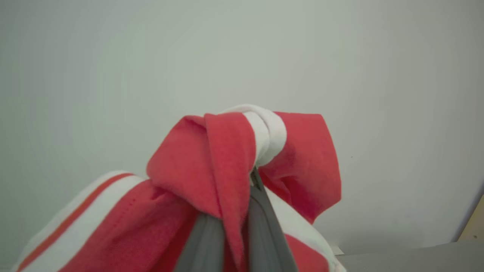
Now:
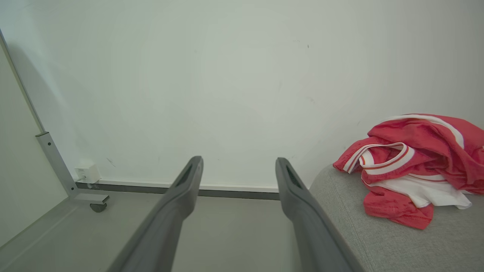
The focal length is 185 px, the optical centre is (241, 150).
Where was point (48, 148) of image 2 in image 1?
out of view
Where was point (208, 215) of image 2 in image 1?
out of view
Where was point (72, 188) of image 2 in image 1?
out of view
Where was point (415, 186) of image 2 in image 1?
out of view
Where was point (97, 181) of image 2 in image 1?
out of view
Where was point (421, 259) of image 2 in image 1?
out of view
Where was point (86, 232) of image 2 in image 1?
out of view
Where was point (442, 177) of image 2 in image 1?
out of view
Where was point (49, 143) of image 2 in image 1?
out of view
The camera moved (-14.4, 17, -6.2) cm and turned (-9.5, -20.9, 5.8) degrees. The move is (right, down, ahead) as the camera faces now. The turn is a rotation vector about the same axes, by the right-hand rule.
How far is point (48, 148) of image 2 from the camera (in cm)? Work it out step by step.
Match in image 1: out of view, so can't triangulate
Estimated depth ≈ 70.8 cm
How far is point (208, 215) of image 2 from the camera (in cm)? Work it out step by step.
Match in image 1: out of view, so can't triangulate
Estimated depth ≈ 77.6 cm
